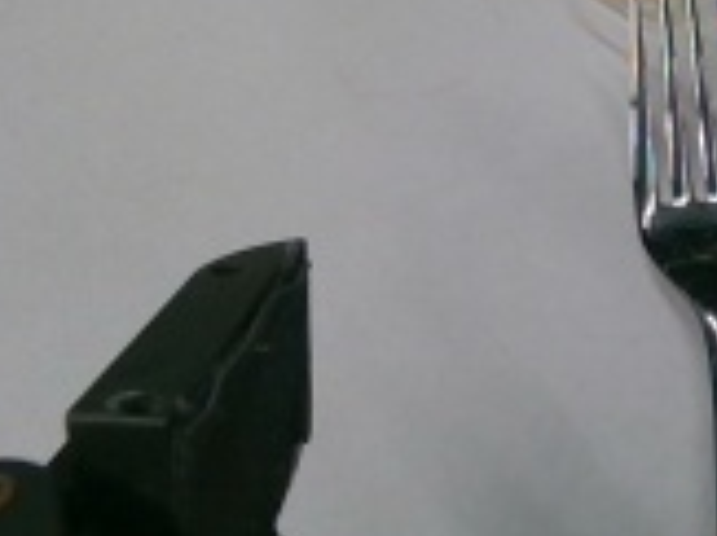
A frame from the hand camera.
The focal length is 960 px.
| the fork at (697, 199) camera depth | 167mm |
| dist the surface at (389, 177) to the fork at (697, 199) | 61mm |
| which nearer the surface at (389, 177) or the surface at (367, 415) | the surface at (367, 415) |
| depth reading for the surface at (552, 116) | 191mm |
| the surface at (582, 182) z distance from camera | 180mm |
| the surface at (389, 327) distance from lens | 173mm |
| distance from camera to the surface at (574, 344) | 161mm |
